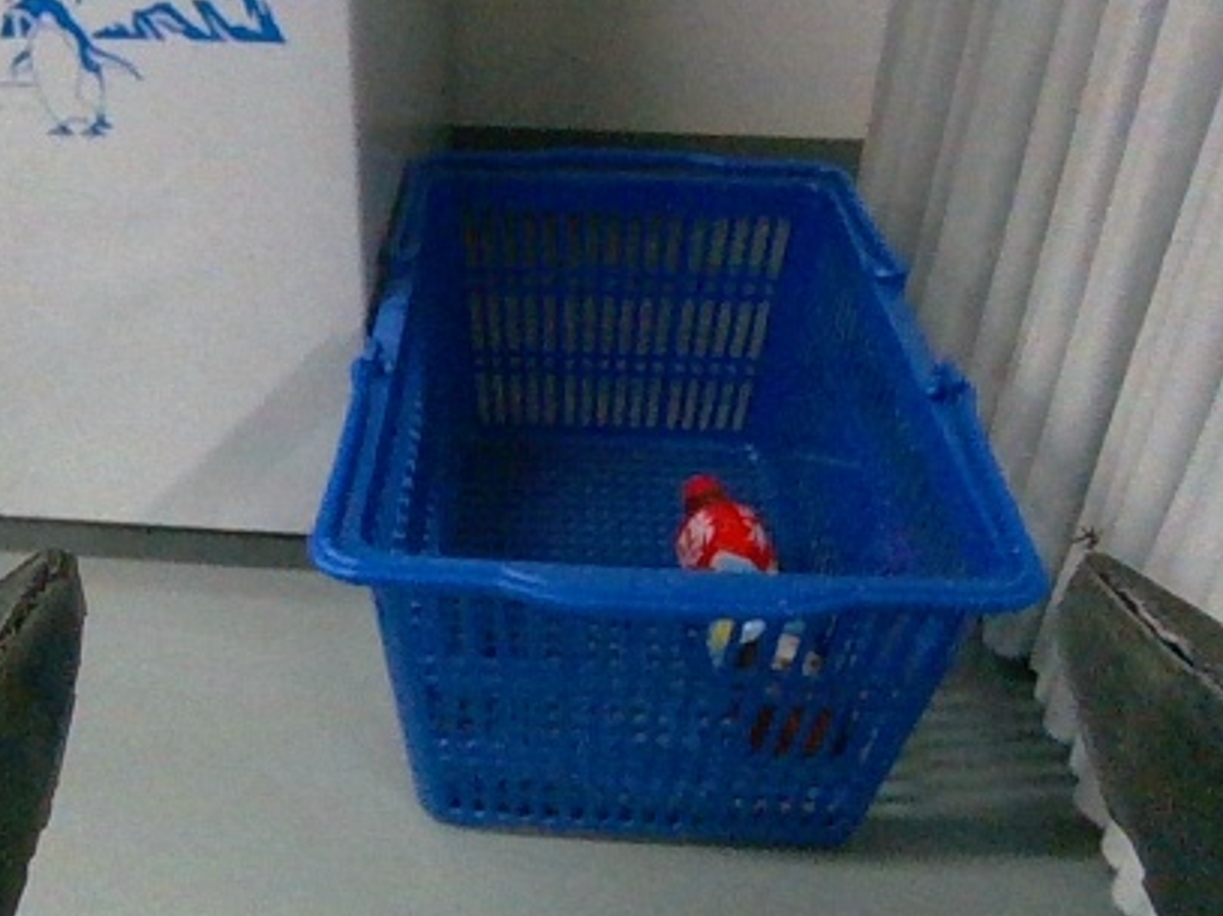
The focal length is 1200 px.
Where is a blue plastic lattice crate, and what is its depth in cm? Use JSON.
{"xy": [605, 328], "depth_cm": 95.3}
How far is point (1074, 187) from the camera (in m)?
0.676
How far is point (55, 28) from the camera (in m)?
0.658
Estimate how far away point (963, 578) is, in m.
0.591
